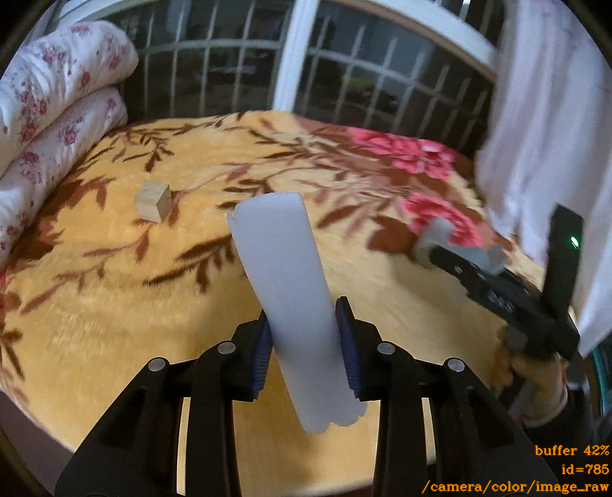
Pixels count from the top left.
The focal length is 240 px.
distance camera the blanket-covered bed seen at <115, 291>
0.163 meters
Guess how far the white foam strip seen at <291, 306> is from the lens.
0.098 meters
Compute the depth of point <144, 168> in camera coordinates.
0.300 meters
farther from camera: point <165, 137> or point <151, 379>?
Point <165, 137>
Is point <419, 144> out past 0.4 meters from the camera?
Yes
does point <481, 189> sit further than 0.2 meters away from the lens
Yes
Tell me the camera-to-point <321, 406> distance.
0.107 meters
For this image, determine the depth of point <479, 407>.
0.044 meters
